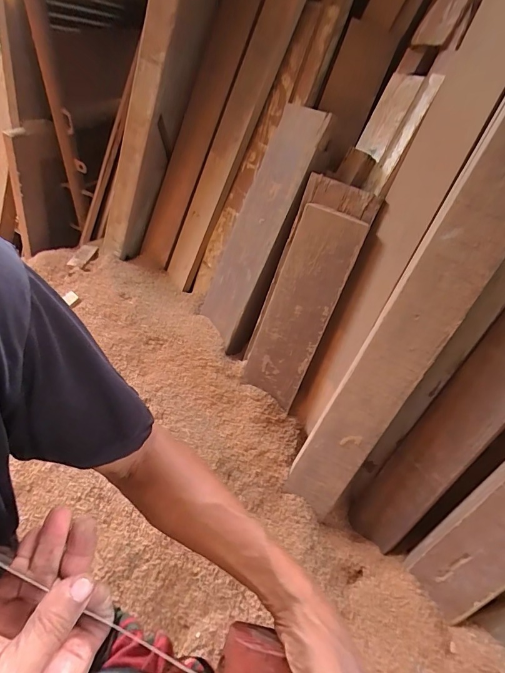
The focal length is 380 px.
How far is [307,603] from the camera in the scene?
1.044 feet

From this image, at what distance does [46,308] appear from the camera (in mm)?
263

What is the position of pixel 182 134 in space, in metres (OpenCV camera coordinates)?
(-0.165, -0.476, 0.888)

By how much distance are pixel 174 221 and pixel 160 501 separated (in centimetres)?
77.0

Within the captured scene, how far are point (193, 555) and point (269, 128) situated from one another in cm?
84.3

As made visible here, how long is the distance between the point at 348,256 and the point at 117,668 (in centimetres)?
65.9

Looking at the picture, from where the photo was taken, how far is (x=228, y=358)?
85.4 cm

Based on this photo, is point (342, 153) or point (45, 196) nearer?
point (342, 153)

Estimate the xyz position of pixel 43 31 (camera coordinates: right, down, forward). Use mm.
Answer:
(-474, -692, 855)

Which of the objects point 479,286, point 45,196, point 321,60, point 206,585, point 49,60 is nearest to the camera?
point 479,286

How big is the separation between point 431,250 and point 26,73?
3.351ft

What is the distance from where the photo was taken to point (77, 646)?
0.25m

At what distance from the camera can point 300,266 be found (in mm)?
741

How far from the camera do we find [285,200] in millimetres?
736

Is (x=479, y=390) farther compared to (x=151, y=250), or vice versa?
(x=151, y=250)

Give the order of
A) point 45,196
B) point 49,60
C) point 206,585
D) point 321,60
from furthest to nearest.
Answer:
point 45,196
point 49,60
point 321,60
point 206,585

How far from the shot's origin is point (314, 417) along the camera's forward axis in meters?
0.83

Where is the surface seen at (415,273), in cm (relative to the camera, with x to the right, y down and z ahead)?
(27.4, -10.5, 63.3)

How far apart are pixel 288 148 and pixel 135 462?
2.118 ft

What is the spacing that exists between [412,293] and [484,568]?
0.52 m

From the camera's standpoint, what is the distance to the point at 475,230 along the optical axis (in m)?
0.58

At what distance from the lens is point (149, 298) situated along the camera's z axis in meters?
0.96

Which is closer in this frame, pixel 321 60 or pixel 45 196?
pixel 321 60
